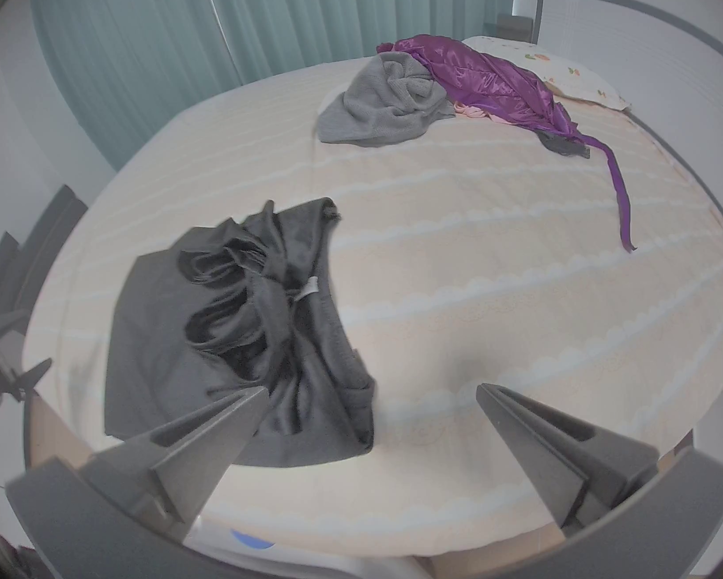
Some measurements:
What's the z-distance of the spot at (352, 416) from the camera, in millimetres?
139
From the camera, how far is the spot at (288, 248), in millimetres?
210
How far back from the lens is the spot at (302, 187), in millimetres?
273
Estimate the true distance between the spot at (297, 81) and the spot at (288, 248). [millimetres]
851
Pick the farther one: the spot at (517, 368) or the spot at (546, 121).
spot at (546, 121)
